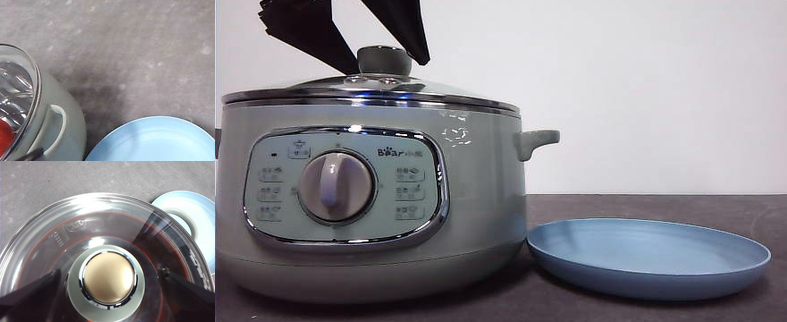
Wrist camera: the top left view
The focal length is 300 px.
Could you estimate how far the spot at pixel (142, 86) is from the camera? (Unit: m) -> 0.478 m.
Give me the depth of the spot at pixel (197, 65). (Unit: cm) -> 45.7 cm.
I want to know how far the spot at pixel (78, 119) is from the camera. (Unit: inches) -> 16.3 in.
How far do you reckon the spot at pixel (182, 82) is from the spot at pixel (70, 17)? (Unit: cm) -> 32.5 cm.
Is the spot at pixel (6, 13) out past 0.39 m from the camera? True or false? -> True.
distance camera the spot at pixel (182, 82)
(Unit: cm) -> 45.1 cm.
